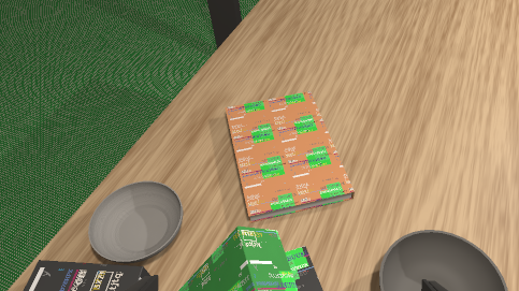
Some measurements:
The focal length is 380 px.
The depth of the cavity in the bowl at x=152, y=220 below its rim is 0.026 m.
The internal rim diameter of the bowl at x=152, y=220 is 0.109 m.
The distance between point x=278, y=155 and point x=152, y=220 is 0.189 m.
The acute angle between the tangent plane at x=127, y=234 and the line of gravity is 90 deg.
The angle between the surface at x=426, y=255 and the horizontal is 42 deg.
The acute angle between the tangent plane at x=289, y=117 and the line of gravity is 90 deg.
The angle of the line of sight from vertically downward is 42 deg.
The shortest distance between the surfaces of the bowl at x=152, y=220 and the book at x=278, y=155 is 0.078 m.
